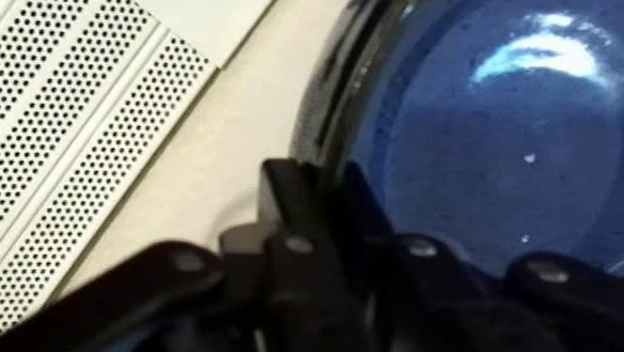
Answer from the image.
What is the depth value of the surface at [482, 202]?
roughly 0.209m

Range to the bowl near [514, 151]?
roughly 0.210m

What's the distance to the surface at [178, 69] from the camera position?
roughly 0.418m

